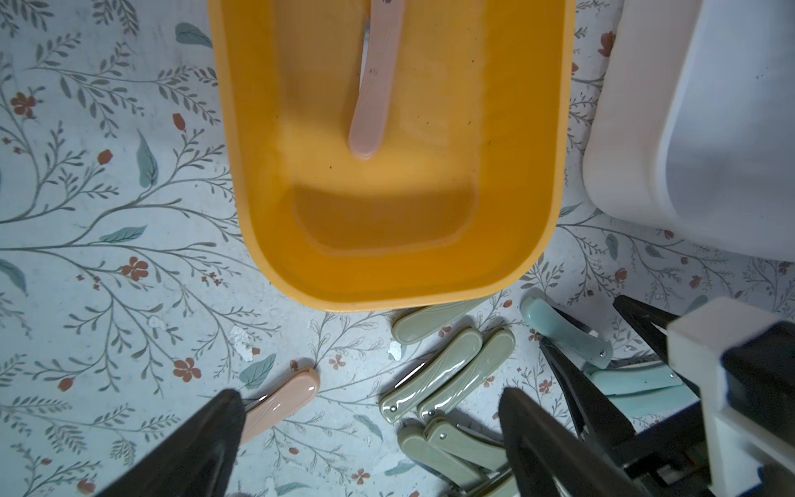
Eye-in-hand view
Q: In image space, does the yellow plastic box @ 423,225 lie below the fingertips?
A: no
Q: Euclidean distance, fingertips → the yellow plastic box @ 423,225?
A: roughly 12.9 cm
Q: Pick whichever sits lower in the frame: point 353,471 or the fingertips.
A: point 353,471
